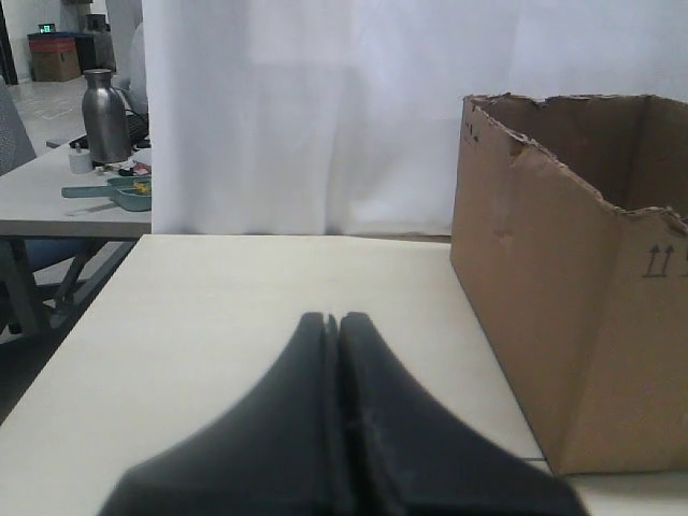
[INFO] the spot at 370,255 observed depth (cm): 64.6
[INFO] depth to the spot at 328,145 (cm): 63.9
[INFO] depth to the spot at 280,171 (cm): 65.5
